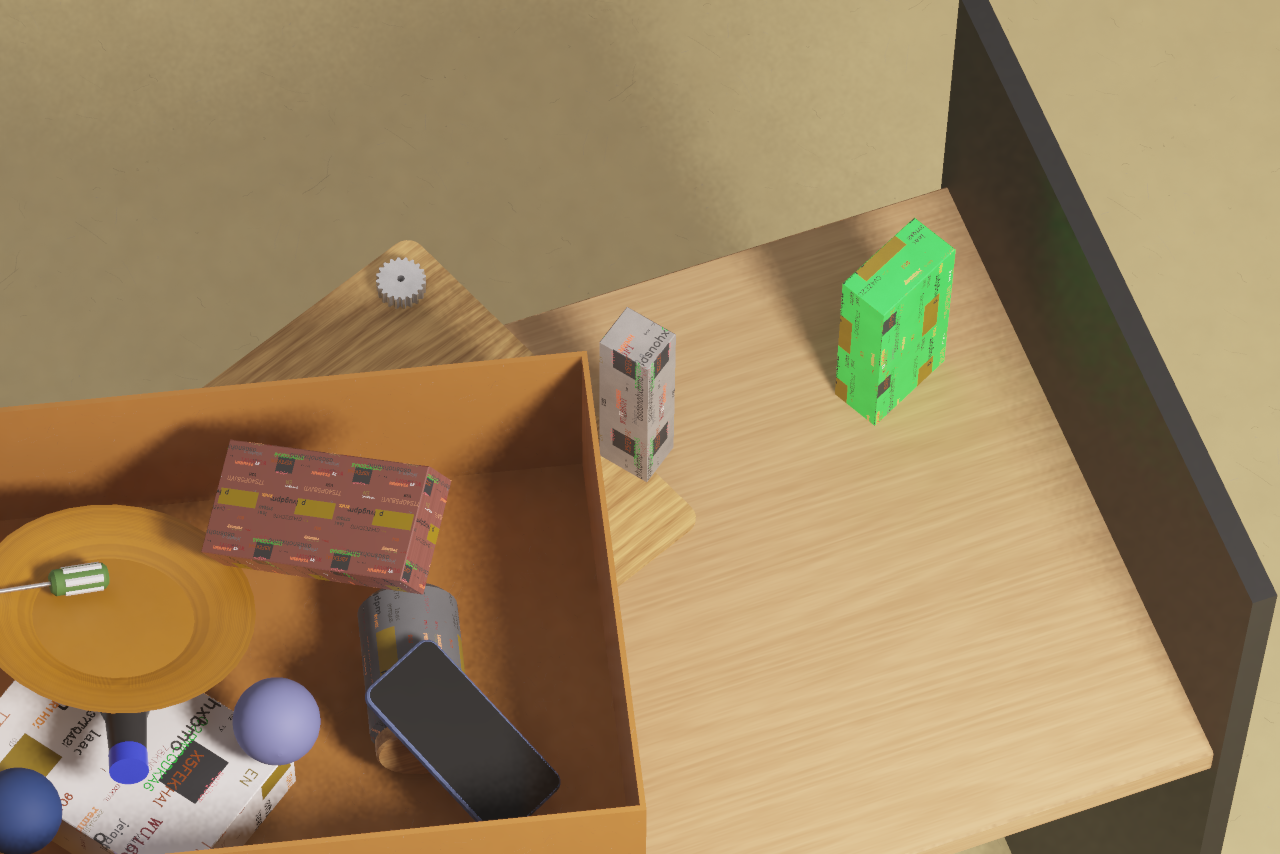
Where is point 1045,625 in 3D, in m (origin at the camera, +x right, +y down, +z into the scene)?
(0.321, 0.157, 4.393)

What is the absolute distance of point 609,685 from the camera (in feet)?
14.297

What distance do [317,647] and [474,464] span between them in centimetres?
20.0

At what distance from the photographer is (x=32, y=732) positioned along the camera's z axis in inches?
168.10

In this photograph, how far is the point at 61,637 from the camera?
4.231 m

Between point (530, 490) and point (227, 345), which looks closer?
point (530, 490)

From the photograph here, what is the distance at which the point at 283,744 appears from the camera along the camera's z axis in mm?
4210

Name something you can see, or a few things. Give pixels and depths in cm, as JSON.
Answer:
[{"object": "gear", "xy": [401, 283], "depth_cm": 453.0}, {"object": "phone", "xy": [461, 736], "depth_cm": 425.0}]

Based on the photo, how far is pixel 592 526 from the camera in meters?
4.399

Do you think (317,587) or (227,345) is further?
(227,345)

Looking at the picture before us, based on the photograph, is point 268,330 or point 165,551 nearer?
point 165,551

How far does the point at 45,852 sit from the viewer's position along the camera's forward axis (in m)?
4.281

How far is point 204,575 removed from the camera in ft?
14.060

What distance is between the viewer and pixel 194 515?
443.3cm

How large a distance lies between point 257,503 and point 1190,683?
0.742m

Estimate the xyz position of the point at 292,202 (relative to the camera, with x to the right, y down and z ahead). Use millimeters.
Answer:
(-342, -221, 5471)

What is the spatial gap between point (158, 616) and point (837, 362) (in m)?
0.596

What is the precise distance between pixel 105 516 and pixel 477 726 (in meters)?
0.336
